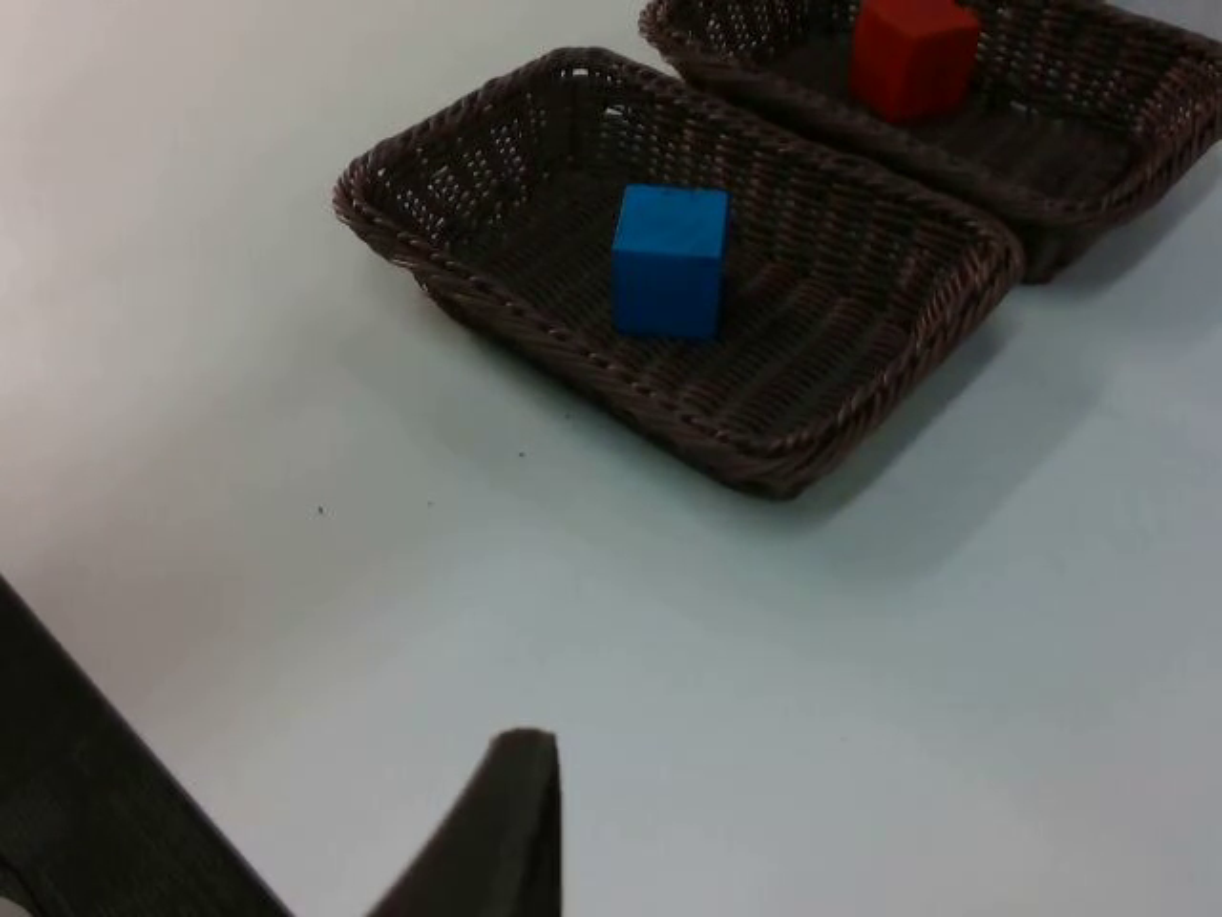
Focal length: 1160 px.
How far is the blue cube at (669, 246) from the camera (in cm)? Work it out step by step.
True size: about 6.8 cm
Edges: (663, 335), (674, 188)
Apparent size = sqrt((674 - 663)^2 + (335 - 188)^2) = 147 px
Depth = focal length * true size / apparent size = 1160 * 6.8 / 147 = 53.7 cm
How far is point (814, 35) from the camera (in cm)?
73.0
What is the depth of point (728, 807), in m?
0.414
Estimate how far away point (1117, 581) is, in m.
0.474
